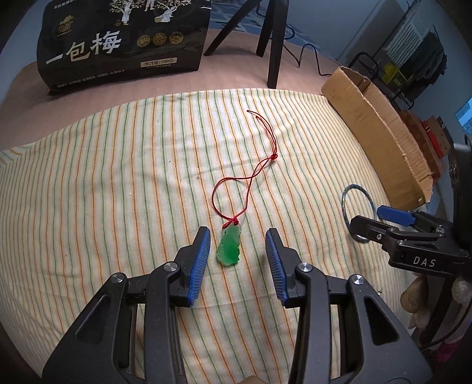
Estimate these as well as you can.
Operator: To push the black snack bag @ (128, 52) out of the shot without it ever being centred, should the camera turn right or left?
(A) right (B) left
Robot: A
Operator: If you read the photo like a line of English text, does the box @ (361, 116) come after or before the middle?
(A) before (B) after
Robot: B
